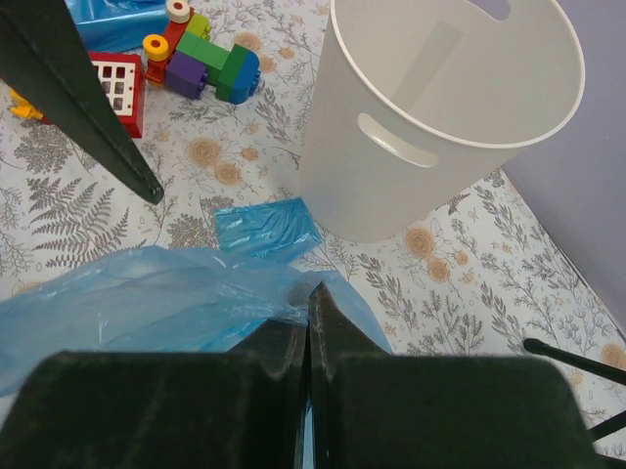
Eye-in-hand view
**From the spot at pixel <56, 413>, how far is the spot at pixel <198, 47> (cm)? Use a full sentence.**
distance from the spot at pixel <56, 413> to the spot at pixel <198, 47> is roughly 51.1 cm

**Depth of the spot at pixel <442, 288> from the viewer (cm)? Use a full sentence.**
The estimated depth of the spot at pixel <442, 288> from the camera is 46.8 cm.

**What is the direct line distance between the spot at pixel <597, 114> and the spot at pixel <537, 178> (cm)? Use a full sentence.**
The real-world distance between the spot at pixel <597, 114> and the spot at pixel <537, 178> is approximately 11.1 cm.

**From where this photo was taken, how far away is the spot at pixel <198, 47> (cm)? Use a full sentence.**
The distance between the lens and the spot at pixel <198, 47> is 46.2 cm.

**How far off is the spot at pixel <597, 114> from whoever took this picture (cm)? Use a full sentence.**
The estimated depth of the spot at pixel <597, 114> from the camera is 42.8 cm.

